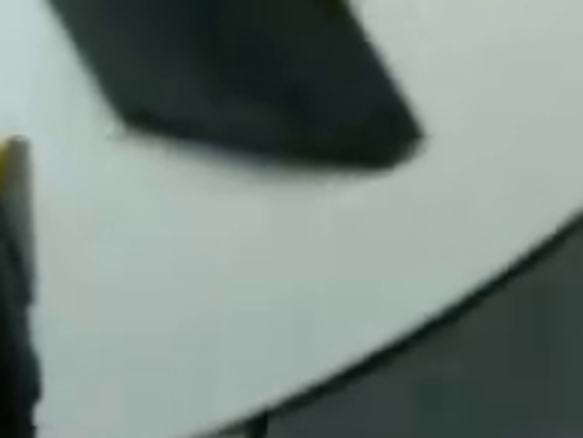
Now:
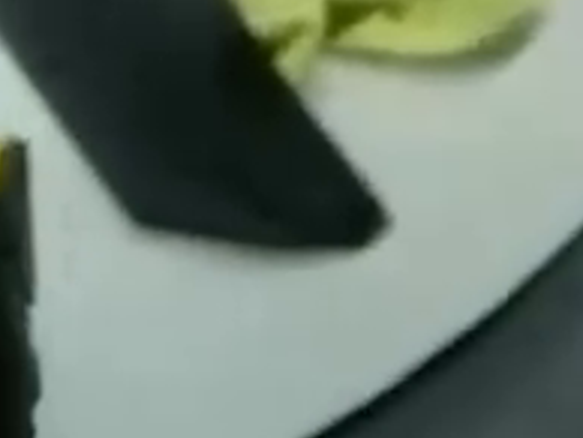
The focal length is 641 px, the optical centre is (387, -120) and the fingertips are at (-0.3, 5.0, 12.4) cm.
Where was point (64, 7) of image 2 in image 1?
out of view
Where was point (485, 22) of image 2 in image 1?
out of view
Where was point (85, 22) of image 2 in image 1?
out of view
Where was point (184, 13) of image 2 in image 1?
out of view
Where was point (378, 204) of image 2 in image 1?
[413, 117]
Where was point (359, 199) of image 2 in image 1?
[392, 108]
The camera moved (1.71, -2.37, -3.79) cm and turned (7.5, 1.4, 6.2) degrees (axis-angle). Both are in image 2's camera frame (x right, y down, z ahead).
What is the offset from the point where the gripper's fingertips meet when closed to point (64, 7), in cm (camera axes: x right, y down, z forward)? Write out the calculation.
Same point in image 1: out of view, so can't triangulate
Depth by eye ≈ 25.3 cm
Right of the camera ≈ -14.2 cm
Down from the camera ≈ 5.6 cm
From the fingertips = (right, down, depth) − fingertips = (-14.2, 5.6, 25.3) − (-0.3, 5.0, 12.4) = (-13.9, 0.6, 12.9) cm
Is that point where the fingertips would close? no
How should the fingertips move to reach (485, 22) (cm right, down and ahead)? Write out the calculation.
Same point in image 1: out of view, so can't triangulate
Depth by eye ≈ 30.2 cm
Right of the camera ≈ 4.7 cm
Down from the camera ≈ 6.9 cm
From the fingertips = (right, down, depth) − fingertips = (4.7, 6.9, 30.2) − (-0.3, 5.0, 12.4) = (5.0, 1.9, 17.8) cm
Is that point where the fingertips would close? no
